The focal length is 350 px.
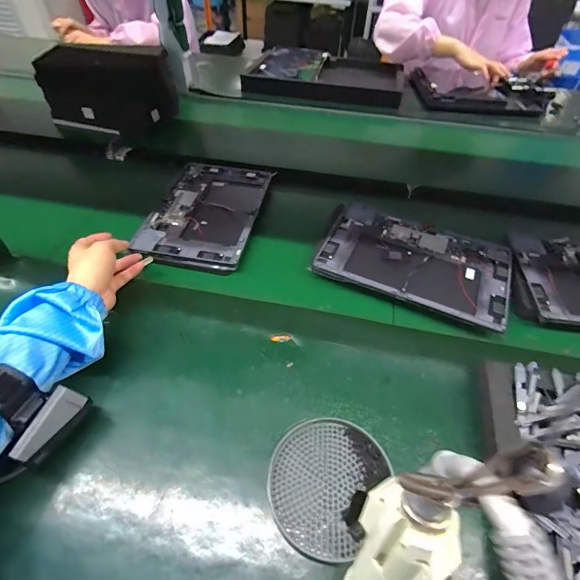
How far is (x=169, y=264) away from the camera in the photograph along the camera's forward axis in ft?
1.704

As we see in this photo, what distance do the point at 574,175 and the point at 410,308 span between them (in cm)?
103.8

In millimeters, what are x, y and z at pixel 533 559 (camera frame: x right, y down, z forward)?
(62, 68, 90)

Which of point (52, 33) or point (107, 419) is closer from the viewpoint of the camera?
point (107, 419)

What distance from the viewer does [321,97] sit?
3.028ft

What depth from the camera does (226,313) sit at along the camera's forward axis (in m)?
0.459

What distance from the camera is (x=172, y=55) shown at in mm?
791

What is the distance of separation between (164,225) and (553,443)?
0.559 m

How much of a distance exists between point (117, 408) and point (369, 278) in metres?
0.343

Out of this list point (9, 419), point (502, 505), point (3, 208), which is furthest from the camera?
point (3, 208)

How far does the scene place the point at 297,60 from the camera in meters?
1.059

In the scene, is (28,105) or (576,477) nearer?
(576,477)

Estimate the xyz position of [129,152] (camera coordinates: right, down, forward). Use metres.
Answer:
(-0.324, -0.277, 0.712)

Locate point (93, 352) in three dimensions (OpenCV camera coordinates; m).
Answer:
(-0.202, 0.064, 0.363)

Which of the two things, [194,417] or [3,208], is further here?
[3,208]

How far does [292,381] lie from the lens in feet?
1.321

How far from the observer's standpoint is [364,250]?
1.716ft

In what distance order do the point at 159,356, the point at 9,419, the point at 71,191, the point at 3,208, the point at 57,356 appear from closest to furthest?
the point at 9,419, the point at 57,356, the point at 159,356, the point at 3,208, the point at 71,191

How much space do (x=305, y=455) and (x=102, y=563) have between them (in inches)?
7.60

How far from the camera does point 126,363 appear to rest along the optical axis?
1.347 feet

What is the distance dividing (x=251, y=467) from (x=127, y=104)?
0.898 meters

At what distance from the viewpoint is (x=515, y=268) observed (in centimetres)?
50.1

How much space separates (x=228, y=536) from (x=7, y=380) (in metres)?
0.237
